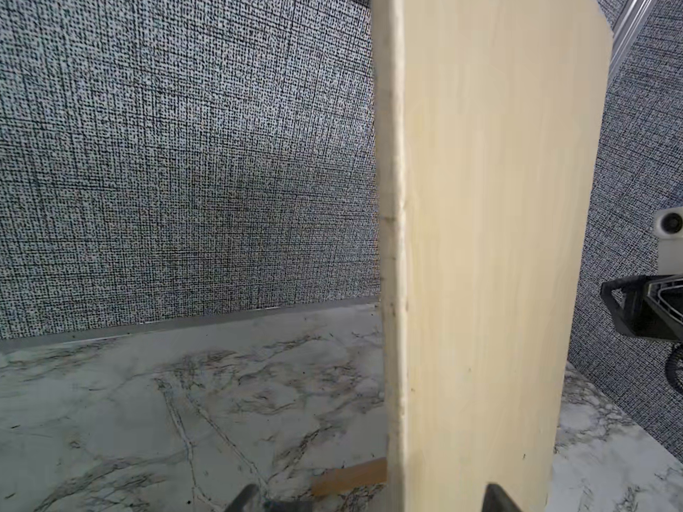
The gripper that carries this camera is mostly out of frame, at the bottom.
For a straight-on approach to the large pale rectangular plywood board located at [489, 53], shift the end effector 40 millimetres right and 104 millimetres up.
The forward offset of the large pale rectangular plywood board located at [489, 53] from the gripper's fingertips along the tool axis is 75 millimetres.
